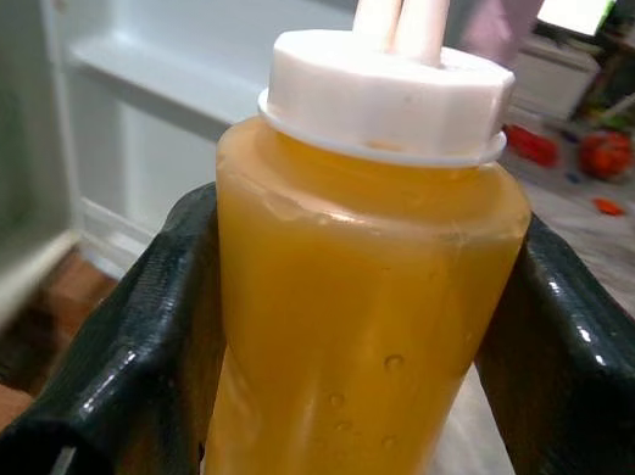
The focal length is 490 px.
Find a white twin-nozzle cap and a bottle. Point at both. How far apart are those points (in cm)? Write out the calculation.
White twin-nozzle cap: pixel (374, 91), depth ~ 5.8 cm
Bottle: pixel (374, 219), depth ~ 5.9 cm
Offset in the image plane ~ 1.5 cm
Depth offset = 5.9 - 5.8 = 0.1 cm
Straight-line distance = sqrt(offset in the image plane**2 + depth offset**2) = sqrt(1.5**2 + 0.1**2) = 1.5 cm
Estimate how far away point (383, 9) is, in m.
0.07
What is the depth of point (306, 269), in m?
0.06
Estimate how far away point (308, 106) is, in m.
0.06
